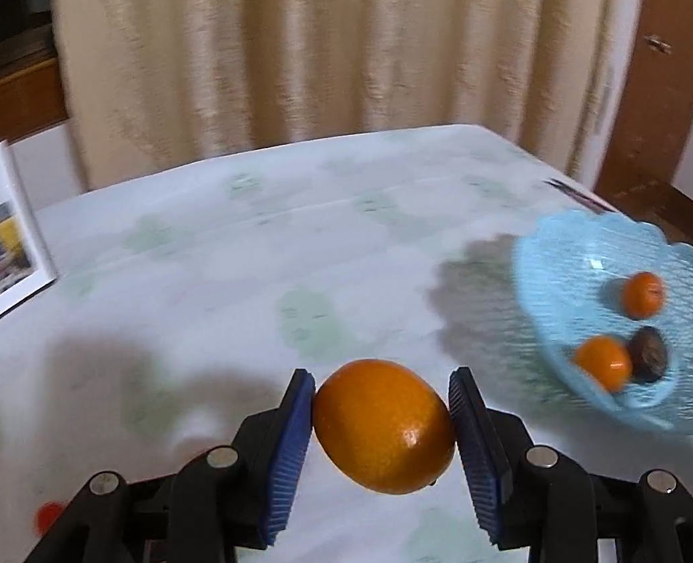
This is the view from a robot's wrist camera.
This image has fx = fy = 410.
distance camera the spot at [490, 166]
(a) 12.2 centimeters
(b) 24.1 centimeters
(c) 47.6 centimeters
c
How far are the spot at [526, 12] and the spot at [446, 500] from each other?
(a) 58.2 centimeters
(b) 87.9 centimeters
b
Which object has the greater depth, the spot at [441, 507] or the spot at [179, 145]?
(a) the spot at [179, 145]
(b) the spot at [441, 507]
a
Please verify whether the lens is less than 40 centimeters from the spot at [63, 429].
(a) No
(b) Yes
b
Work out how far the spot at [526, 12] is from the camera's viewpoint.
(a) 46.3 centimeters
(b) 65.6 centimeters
b
